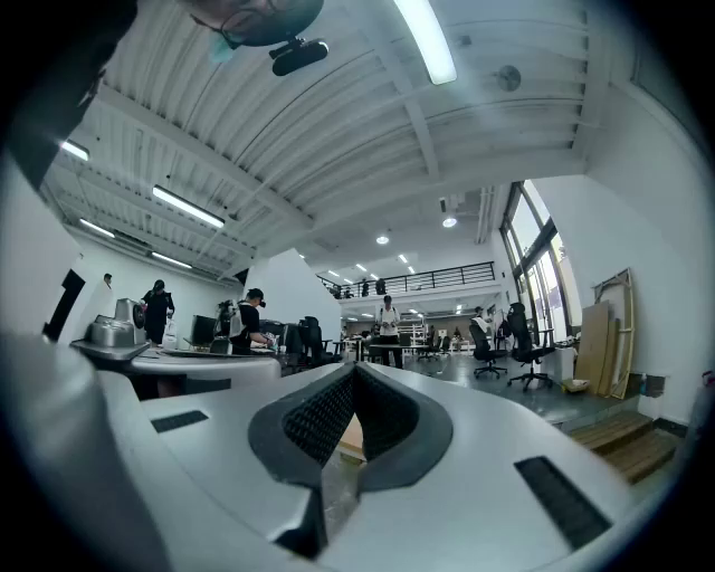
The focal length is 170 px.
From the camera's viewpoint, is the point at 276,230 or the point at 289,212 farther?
the point at 276,230

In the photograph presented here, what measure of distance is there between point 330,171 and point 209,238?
2.848 meters

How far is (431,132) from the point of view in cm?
124.7

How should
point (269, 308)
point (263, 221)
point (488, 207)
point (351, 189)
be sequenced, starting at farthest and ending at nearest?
point (488, 207) → point (269, 308) → point (263, 221) → point (351, 189)

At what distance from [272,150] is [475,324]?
172.46 inches

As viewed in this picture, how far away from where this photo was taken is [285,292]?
4049 mm

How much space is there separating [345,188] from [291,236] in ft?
4.370

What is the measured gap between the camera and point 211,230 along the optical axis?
2.692 meters

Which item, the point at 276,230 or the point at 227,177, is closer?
the point at 227,177

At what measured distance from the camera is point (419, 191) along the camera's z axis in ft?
5.595

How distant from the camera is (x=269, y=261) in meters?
3.654

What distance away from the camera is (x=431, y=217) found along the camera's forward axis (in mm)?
5951

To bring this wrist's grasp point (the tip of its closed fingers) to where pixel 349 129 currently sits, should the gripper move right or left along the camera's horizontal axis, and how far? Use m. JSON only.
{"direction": "left", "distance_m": 0.077}

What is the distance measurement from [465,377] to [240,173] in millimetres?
4759

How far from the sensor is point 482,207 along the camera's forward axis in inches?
173.94

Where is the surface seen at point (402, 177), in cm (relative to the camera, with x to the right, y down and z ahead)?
(53.7, -126.0, 180.3)

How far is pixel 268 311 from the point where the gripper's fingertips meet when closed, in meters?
4.037

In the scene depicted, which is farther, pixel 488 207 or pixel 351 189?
pixel 488 207

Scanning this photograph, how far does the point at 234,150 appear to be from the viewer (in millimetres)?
1337

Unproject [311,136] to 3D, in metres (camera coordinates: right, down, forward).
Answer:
(-0.467, -1.446, 1.342)

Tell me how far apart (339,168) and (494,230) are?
628.1 cm

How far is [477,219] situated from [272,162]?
7.056 meters

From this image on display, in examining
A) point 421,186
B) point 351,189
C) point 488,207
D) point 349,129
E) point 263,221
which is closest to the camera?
point 349,129

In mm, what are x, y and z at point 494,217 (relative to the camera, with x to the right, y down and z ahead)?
(4567, -2167, 4545)

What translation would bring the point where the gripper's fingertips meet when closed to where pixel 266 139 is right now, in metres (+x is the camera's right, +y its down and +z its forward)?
(-0.936, -1.525, 1.191)

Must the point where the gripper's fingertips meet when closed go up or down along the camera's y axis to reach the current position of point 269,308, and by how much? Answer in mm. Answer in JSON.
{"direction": "down", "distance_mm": 566}

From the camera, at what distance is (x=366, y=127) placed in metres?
1.270
